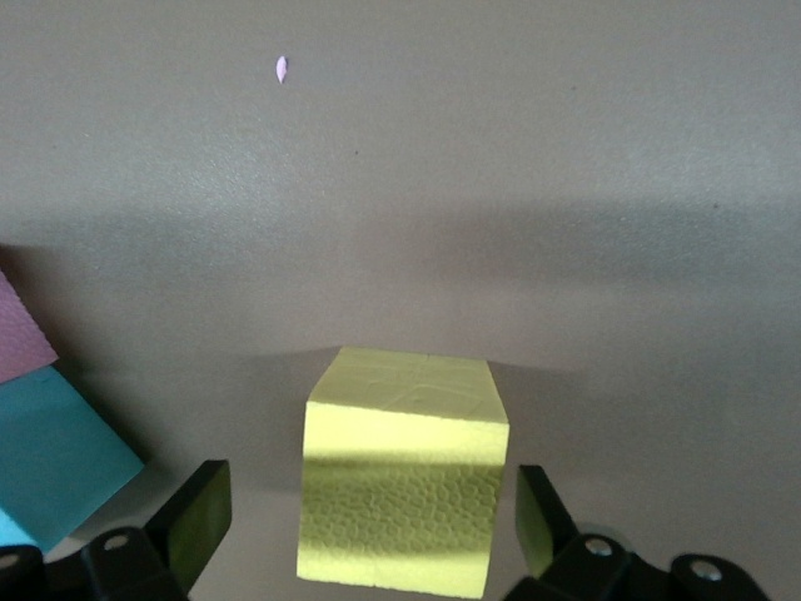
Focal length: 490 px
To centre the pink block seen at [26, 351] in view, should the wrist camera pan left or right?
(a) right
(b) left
b

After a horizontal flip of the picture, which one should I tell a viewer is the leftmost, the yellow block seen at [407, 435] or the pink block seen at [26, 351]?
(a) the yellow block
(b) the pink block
a

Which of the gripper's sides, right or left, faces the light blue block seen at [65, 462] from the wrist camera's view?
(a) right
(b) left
b

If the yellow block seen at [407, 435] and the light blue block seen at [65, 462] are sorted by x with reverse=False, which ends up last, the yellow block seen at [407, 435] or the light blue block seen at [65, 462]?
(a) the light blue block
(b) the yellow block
b

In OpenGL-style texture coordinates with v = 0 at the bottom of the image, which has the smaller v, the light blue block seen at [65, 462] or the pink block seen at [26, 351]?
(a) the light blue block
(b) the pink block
a

